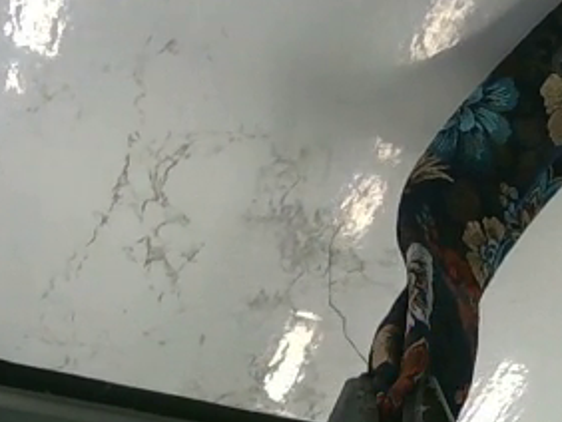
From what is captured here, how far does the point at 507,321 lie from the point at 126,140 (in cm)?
13.7

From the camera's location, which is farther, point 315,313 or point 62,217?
point 315,313

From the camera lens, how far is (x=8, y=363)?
266 millimetres

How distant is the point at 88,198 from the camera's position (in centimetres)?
23.4

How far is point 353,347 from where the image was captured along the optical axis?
0.874 feet

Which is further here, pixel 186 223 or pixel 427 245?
pixel 186 223

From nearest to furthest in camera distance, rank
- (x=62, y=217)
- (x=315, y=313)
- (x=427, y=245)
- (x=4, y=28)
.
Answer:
1. (x=427, y=245)
2. (x=4, y=28)
3. (x=62, y=217)
4. (x=315, y=313)

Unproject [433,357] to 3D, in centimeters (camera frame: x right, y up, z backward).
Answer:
(2.9, -2.8, -14.6)

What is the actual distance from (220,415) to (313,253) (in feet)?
0.255

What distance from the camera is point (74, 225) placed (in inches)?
9.40

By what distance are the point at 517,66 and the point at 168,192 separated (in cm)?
10.3

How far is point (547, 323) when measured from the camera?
0.863 feet

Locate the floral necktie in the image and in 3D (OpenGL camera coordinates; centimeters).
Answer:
(479, 194), at (5.0, 0.4, -19.4)

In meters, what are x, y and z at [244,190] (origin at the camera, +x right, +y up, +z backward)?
(-0.010, 0.006, -0.233)

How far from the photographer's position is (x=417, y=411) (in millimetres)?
116

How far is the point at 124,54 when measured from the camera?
0.695ft

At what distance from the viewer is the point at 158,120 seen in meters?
0.221

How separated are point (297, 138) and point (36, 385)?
0.129m
